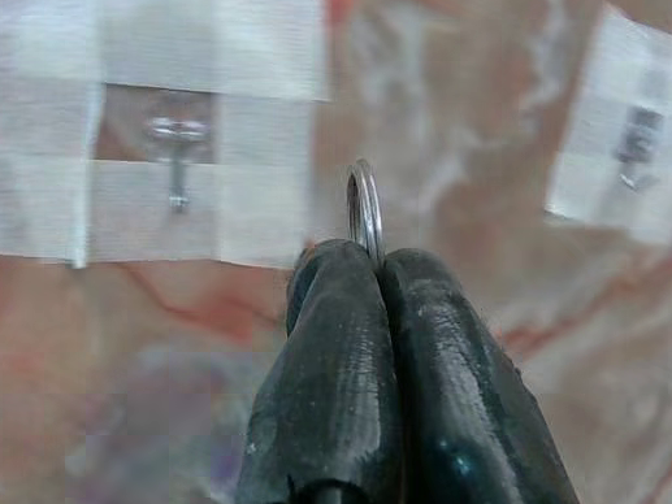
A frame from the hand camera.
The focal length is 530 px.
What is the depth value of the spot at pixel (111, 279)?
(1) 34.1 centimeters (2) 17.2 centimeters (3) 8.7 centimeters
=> 2
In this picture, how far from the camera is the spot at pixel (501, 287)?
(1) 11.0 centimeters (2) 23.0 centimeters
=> 2
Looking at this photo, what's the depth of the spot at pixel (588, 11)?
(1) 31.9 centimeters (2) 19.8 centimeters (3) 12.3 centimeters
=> 2
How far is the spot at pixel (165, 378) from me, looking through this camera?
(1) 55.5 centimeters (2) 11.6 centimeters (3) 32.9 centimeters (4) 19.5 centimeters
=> 4
